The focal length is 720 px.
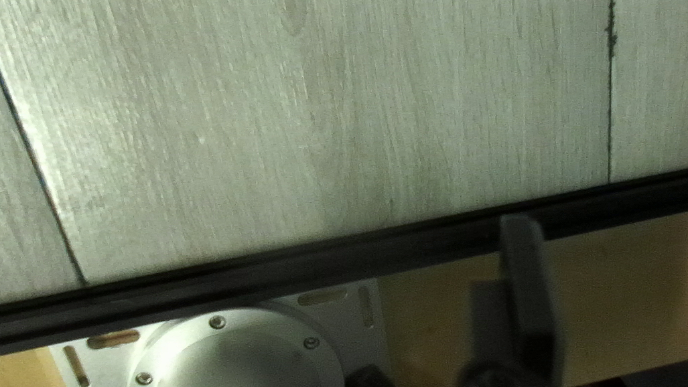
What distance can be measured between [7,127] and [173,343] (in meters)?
0.145

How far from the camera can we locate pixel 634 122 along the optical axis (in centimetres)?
40.0

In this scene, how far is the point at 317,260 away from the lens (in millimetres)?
403

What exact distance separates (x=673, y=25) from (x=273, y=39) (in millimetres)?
213

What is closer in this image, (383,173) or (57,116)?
(57,116)

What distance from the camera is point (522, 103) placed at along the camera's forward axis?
389 mm

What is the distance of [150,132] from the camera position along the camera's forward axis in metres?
0.378

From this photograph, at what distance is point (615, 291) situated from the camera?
1.475 feet

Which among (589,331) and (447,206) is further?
(589,331)

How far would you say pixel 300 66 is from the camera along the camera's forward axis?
37.1 centimetres

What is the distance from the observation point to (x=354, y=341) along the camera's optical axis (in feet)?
1.449

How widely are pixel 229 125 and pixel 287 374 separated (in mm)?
133

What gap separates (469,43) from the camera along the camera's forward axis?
373 mm

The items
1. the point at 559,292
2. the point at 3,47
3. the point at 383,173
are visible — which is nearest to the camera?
the point at 3,47

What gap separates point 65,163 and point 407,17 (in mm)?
184

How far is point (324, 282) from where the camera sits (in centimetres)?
40.2

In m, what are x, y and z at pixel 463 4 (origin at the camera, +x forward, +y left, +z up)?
(0.365, -0.061, 0.095)

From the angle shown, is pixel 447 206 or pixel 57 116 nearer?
pixel 57 116

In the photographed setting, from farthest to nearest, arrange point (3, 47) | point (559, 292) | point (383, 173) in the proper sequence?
point (559, 292)
point (383, 173)
point (3, 47)

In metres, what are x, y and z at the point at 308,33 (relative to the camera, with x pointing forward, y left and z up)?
(0.365, 0.016, 0.078)

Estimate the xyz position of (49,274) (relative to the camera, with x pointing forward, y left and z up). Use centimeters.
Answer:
(40.5, 15.3, -4.3)

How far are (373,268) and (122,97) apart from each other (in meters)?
0.153

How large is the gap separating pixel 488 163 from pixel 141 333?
0.721 ft
